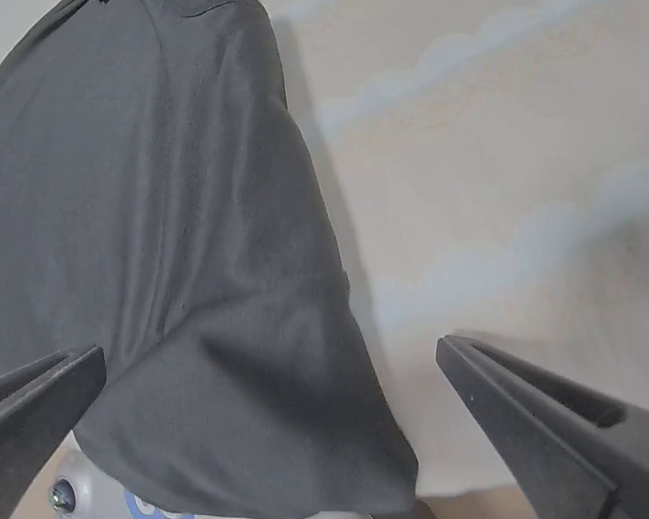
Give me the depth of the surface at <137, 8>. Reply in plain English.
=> From the look of it, the surface at <137, 8> is 21.1 cm from the camera.
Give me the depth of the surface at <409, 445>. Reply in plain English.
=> From the look of it, the surface at <409, 445> is 11.3 cm from the camera.
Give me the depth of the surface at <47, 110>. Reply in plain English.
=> From the look of it, the surface at <47, 110> is 22.9 cm from the camera.
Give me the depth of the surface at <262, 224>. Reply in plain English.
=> From the look of it, the surface at <262, 224> is 11.9 cm from the camera.
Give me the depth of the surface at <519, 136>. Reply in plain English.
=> From the look of it, the surface at <519, 136> is 11.2 cm from the camera.
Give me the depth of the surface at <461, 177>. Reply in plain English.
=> From the look of it, the surface at <461, 177> is 11.8 cm from the camera.
